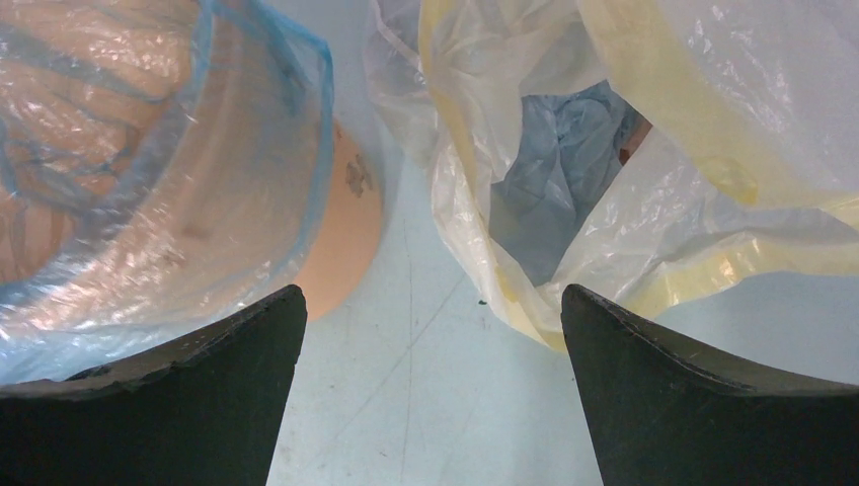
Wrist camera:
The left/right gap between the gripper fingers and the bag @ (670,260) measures 19 cm to the right.
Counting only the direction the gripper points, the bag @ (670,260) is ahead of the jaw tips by 12 cm.
